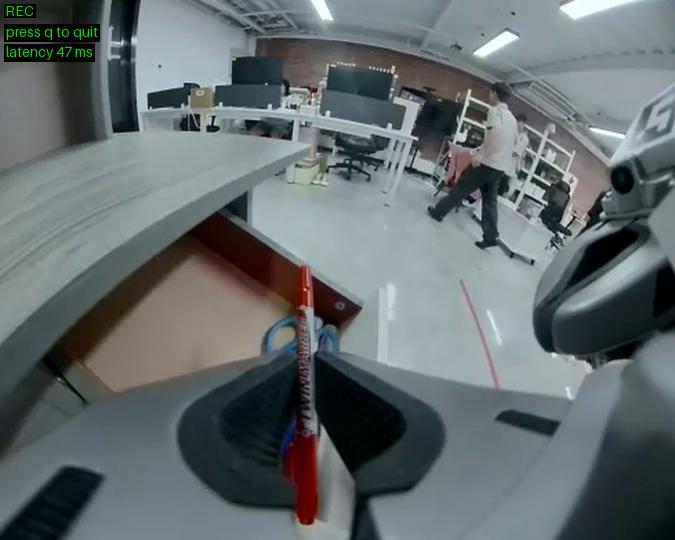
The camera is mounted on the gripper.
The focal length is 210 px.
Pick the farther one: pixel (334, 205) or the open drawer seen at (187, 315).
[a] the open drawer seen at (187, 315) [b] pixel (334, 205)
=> b
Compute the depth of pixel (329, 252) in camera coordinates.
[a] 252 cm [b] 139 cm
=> b
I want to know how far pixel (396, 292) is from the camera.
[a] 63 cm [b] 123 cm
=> b
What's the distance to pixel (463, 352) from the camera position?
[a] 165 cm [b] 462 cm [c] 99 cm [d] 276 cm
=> c
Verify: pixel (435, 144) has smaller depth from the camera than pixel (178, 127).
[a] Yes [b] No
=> b
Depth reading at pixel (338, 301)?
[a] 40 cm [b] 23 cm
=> b
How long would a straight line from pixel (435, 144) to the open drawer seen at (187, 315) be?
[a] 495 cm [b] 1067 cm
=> a
